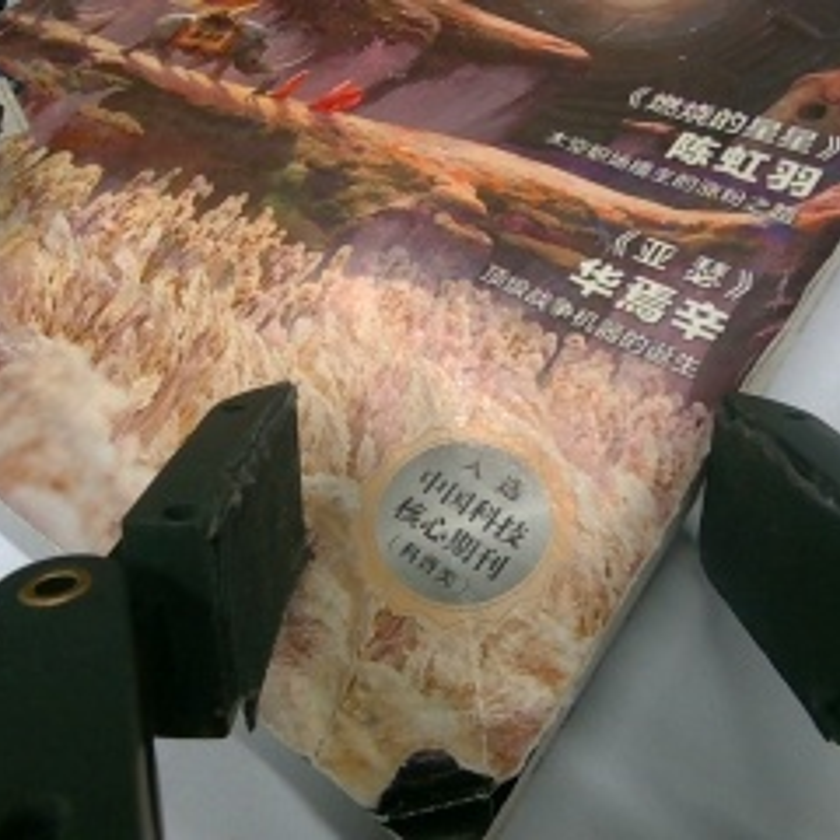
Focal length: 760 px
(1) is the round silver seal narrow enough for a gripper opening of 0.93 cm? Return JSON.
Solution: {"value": false}
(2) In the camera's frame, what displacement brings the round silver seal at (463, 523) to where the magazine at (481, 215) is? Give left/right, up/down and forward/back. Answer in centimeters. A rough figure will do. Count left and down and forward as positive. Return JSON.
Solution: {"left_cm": 0, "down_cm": -4, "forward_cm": 3}
